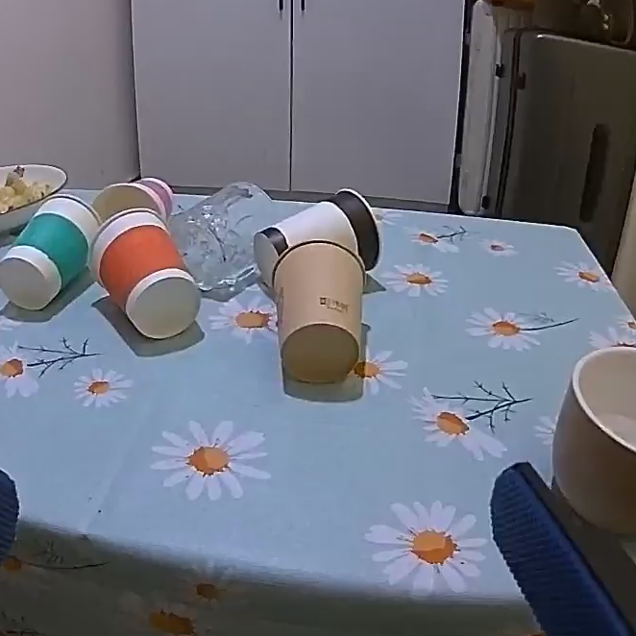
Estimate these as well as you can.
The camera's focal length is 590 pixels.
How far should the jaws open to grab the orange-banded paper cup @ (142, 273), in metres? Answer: 0.061 m
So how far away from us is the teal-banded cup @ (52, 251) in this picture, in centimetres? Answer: 47.1 cm
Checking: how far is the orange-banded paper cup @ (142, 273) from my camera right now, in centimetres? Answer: 42.2 cm
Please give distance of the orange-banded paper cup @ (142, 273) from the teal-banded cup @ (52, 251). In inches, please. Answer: 4.0 in
